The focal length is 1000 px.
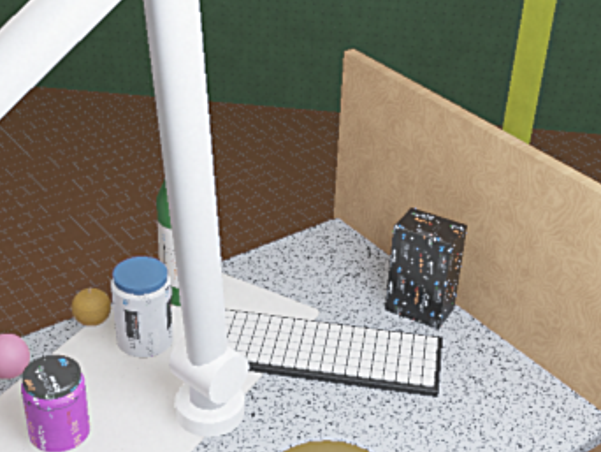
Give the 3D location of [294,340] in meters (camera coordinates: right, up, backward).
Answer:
(-0.010, -0.178, -1.544)

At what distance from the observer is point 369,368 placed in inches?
58.94

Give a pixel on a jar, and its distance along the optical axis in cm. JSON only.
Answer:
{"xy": [55, 403], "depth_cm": 129.7}

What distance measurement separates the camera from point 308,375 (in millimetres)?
1487

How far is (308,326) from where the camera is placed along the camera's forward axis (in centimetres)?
157.5

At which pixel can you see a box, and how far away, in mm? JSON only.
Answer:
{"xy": [424, 268], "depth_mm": 1564}

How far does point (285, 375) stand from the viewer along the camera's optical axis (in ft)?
4.902

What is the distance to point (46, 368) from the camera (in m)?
1.326

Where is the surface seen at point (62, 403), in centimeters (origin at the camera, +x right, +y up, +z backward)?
(-31.2, -23.3, -130.0)

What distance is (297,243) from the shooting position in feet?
5.917

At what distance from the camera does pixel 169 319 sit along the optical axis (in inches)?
59.56

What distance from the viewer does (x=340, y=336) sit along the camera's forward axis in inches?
61.42
